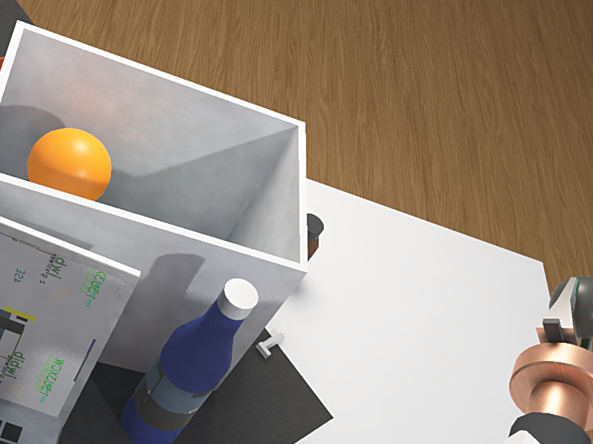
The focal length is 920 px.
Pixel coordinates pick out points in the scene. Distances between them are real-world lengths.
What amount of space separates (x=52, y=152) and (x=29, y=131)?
0.12 metres

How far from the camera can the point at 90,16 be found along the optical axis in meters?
2.53

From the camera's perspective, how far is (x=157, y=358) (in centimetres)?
82.9

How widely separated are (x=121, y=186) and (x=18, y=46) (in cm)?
20.4

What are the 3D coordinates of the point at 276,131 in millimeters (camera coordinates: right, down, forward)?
(-21, -94, 952)

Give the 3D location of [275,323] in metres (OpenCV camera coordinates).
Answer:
(-0.025, 0.118, 1.061)

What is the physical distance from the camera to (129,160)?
983mm

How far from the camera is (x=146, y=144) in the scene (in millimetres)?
965

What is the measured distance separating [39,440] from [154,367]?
12.5 centimetres

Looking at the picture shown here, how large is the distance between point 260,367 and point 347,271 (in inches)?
8.41

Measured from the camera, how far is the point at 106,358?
3.021 feet

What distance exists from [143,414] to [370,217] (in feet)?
1.66

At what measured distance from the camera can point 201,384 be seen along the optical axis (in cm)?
80.4

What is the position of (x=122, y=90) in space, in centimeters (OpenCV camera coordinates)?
(-17.3, -13.2, 91.0)

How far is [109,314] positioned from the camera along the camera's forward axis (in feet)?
2.52

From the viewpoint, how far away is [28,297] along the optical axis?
2.491 ft

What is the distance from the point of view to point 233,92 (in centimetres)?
259.9

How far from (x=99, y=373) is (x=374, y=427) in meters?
0.32

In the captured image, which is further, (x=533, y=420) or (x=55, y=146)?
(x=55, y=146)
